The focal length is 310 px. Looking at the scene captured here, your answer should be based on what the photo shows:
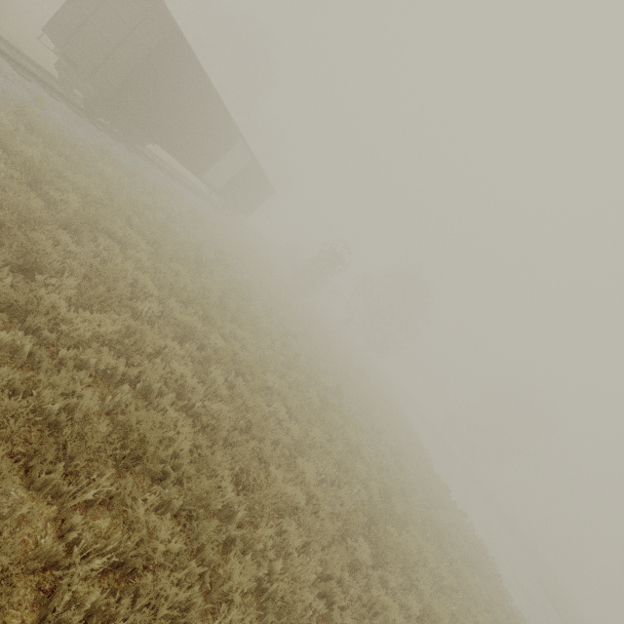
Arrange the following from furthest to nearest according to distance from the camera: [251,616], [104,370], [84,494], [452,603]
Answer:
[452,603] > [104,370] > [251,616] > [84,494]

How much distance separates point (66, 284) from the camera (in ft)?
15.4

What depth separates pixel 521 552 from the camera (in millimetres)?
33562

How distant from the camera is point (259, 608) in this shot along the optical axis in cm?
409

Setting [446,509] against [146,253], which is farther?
[446,509]

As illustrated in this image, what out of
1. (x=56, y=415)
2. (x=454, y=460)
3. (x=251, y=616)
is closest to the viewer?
(x=251, y=616)

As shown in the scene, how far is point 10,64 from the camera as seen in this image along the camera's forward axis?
9.34 metres

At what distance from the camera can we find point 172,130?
14.4 metres

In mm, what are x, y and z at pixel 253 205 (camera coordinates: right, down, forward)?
(-5303, -9597, 28047)

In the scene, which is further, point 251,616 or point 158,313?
point 158,313

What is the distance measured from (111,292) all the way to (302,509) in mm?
5424

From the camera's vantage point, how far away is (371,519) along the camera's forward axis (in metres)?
7.87

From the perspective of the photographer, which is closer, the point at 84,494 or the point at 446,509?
the point at 84,494

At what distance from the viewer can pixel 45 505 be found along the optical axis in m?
3.06

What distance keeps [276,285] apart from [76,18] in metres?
16.9

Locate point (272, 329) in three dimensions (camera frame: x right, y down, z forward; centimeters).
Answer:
(-172, 74, 1356)

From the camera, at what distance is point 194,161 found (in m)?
17.3

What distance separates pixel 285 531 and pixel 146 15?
16.0m
